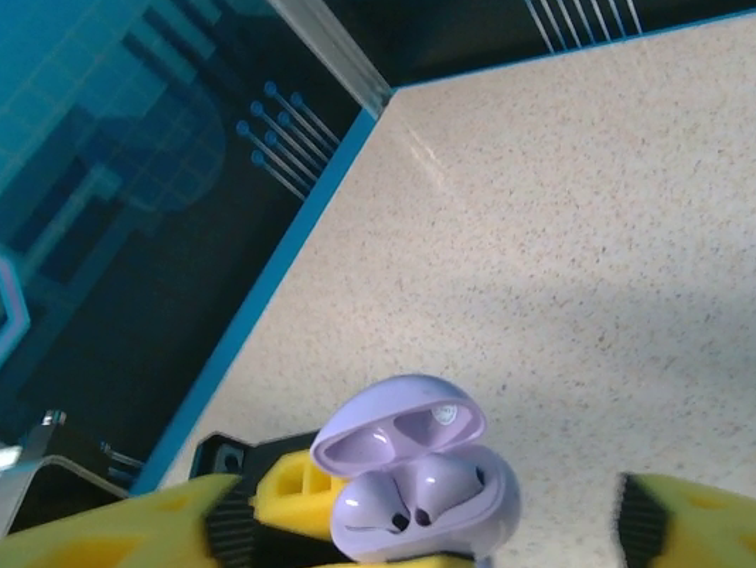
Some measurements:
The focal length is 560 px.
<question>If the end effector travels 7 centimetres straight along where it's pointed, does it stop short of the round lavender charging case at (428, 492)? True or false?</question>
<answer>False</answer>
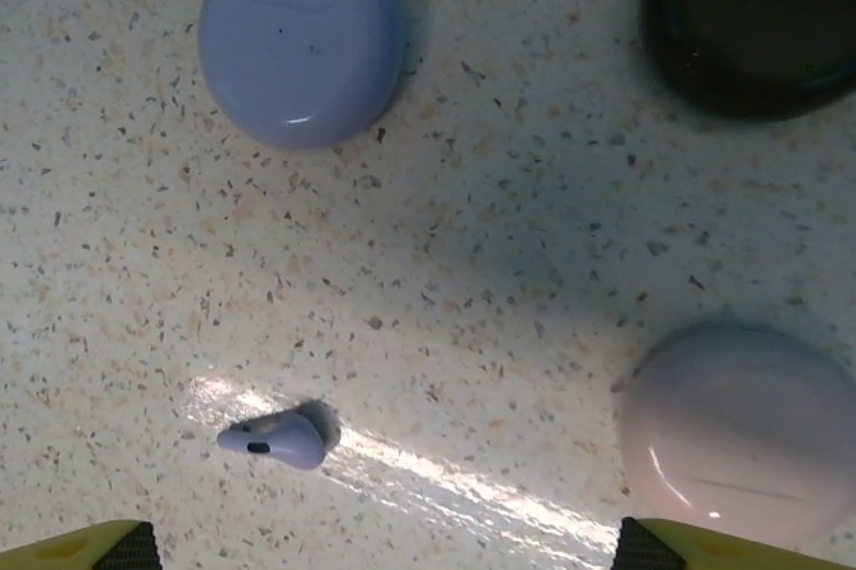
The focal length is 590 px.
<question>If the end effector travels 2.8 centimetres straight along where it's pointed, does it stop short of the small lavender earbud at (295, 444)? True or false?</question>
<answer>True</answer>
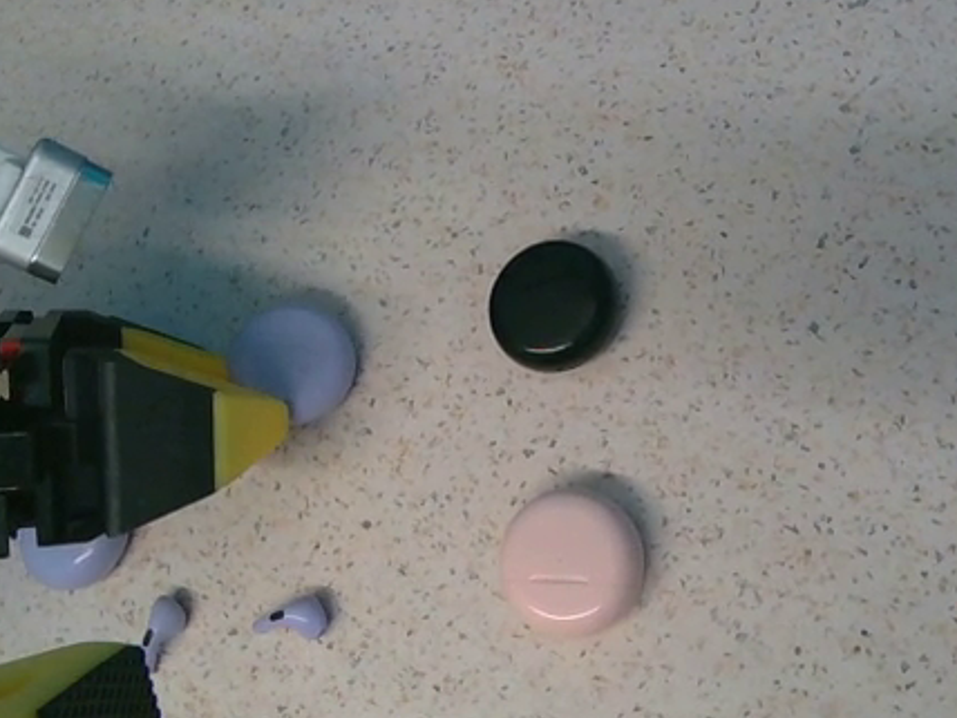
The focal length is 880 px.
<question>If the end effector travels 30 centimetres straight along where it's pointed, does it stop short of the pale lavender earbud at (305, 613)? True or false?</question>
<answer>False</answer>
